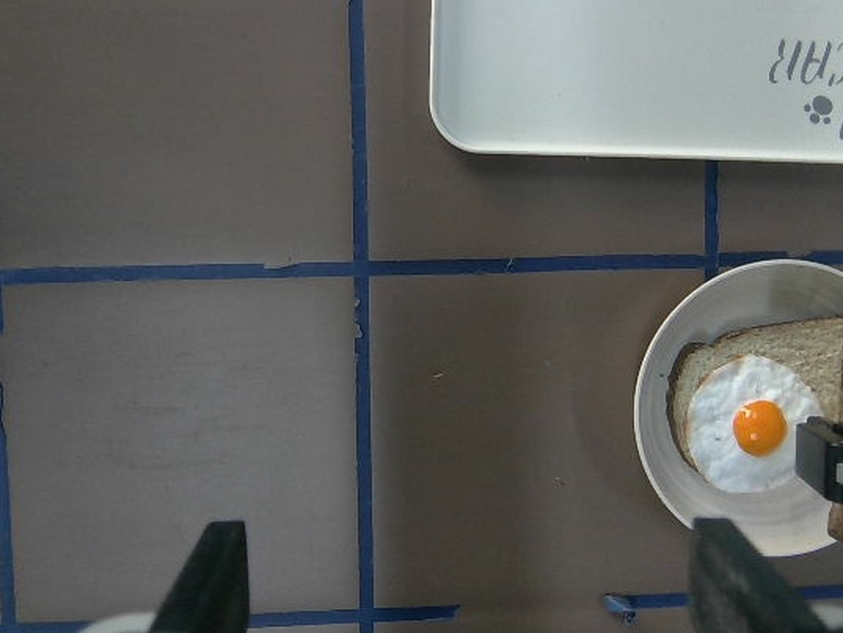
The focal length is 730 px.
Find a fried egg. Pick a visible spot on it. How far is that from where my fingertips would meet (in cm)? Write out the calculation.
Where the fingertips would meet: pixel (462, 539), depth ≈ 16.0 cm
Fried egg: pixel (754, 426), depth ≈ 47.1 cm
Forward = object depth - fingertip depth = 47.1 - 16.0 = 31.1 cm
Right of the fingertips ≈ 21.3 cm
Down from the fingertips ≈ 3.9 cm
Straight-line distance = sqrt(forward^2 + right^2 + down^2) = sqrt(31.1^2 + 21.3^2 + 3.9^2) = 37.9 cm
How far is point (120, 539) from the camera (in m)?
0.486
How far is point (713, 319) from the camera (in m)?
0.494
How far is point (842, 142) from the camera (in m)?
0.498
